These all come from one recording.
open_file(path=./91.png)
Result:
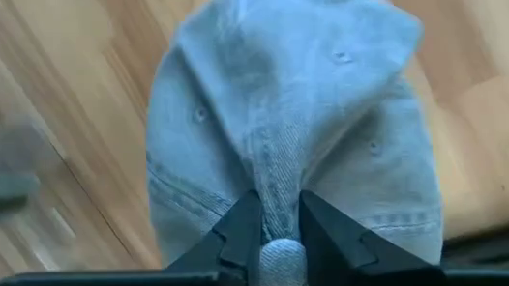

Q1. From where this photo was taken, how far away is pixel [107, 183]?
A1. about 31.0 centimetres

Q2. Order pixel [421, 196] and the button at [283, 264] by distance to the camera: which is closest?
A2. the button at [283, 264]

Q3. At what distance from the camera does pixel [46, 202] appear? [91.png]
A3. about 34.8 centimetres

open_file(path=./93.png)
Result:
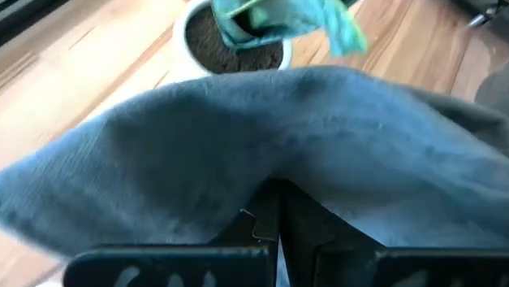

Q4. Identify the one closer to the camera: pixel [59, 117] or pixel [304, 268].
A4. pixel [304, 268]

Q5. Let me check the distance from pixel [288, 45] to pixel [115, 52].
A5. about 17.1 centimetres

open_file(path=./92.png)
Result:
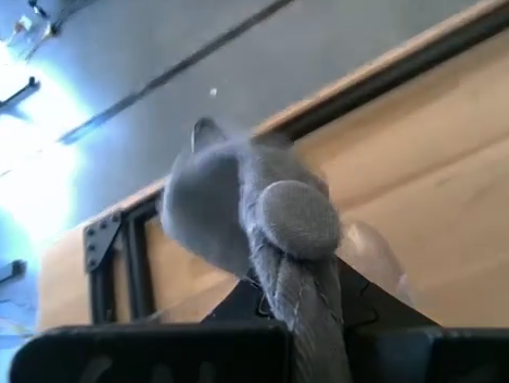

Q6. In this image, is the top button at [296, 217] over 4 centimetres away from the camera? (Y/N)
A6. Y

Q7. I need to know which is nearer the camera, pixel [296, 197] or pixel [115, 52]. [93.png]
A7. pixel [296, 197]

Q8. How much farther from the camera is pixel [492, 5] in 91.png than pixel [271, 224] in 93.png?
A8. 11.0 centimetres

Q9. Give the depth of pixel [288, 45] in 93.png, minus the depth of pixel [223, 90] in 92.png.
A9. -150.7 centimetres

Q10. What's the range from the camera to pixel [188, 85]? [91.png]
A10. about 12.8 centimetres

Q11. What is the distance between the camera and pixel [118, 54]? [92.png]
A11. about 226.8 centimetres

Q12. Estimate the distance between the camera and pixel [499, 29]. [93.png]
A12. about 43.5 centimetres

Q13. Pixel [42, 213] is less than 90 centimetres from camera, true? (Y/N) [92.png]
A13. N

